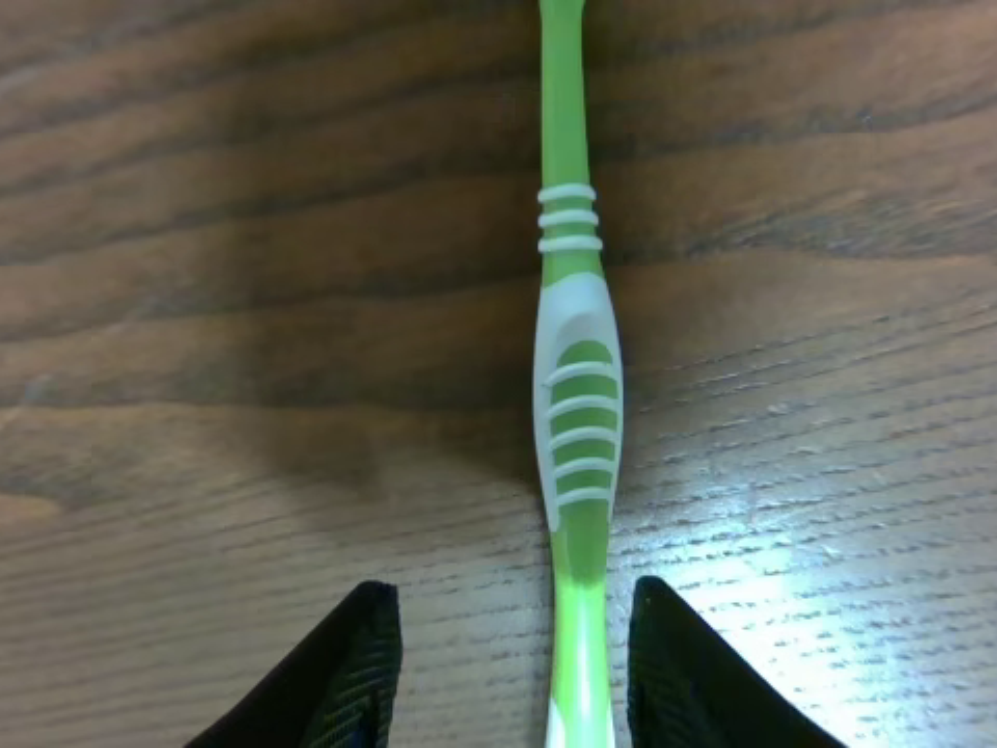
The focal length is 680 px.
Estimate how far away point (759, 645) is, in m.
0.12
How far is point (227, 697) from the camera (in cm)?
13.1
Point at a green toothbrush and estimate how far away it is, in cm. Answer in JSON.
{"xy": [576, 377], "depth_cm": 9.6}
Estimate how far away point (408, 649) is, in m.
0.12
